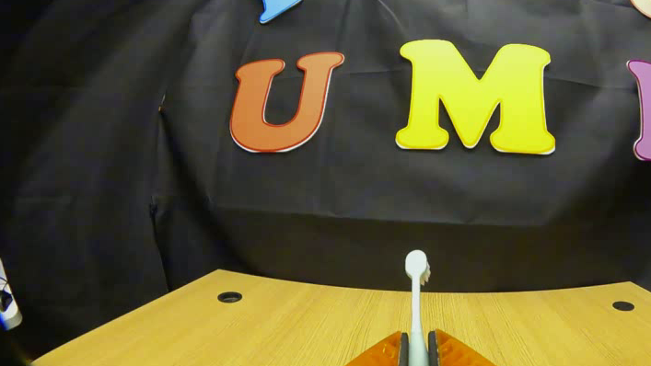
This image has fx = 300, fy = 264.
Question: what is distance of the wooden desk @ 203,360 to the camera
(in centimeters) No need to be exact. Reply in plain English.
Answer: In this image, the depth of the wooden desk @ 203,360 is roughly 32 cm.

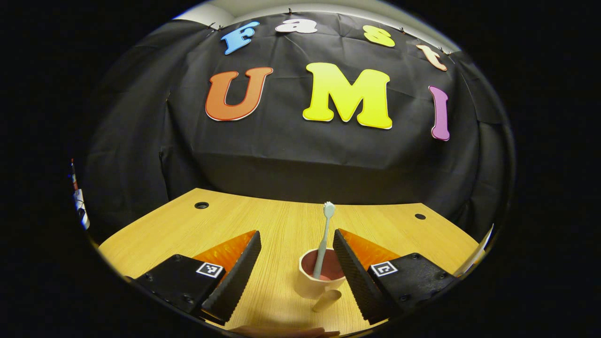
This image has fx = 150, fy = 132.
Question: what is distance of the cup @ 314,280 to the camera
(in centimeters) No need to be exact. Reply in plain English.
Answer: In this image, the depth of the cup @ 314,280 is roughly 14 cm.

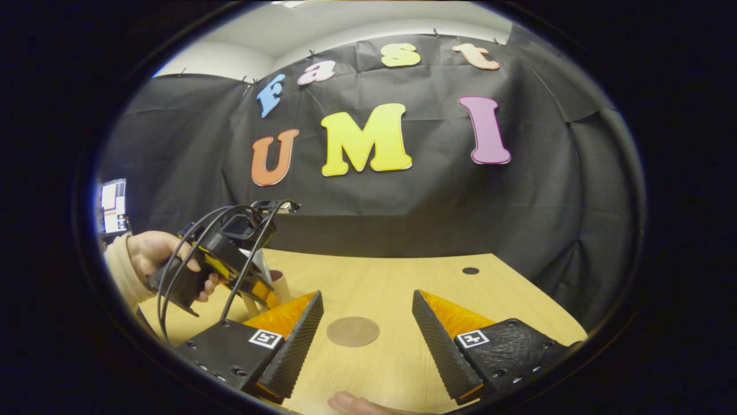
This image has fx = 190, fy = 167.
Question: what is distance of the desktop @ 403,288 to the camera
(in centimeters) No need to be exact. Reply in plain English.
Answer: In this image, the depth of the desktop @ 403,288 is roughly 43 cm.

